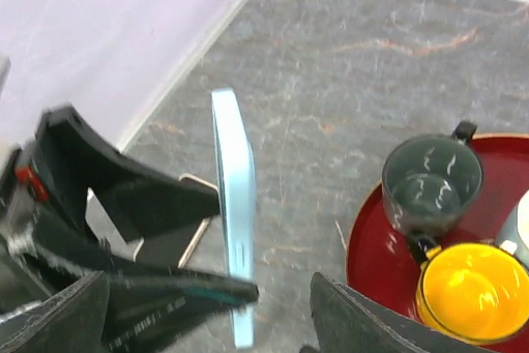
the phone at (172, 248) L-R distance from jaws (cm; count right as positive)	-5
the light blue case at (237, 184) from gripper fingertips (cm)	5
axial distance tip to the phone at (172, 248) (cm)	26
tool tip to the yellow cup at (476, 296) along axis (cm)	13
